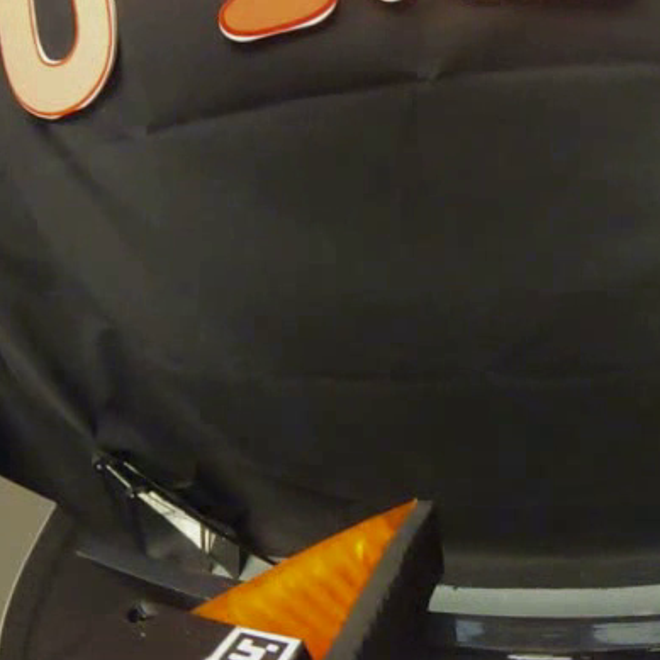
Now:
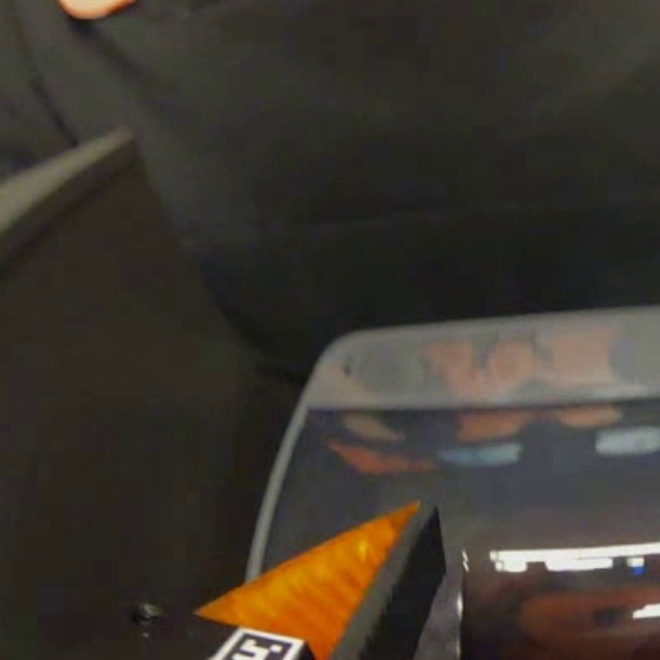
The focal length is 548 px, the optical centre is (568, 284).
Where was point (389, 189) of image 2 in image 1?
[383, 356]
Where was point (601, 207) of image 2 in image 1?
[618, 386]
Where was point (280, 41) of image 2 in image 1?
[251, 184]
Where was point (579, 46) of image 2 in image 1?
[606, 217]
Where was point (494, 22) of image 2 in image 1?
[504, 184]
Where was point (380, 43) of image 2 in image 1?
[367, 200]
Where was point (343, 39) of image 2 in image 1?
[323, 191]
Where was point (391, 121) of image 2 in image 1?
[382, 289]
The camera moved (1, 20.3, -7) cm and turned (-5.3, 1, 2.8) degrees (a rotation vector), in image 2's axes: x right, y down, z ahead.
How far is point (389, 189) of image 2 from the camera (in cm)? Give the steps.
Same point in image 1: (383, 356)
Lens distortion: too large to triangulate
Depth ≈ 71.0 cm
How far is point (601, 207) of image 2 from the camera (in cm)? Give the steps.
Same point in image 1: (618, 386)
Lens distortion: too large to triangulate
Depth ≈ 75.1 cm
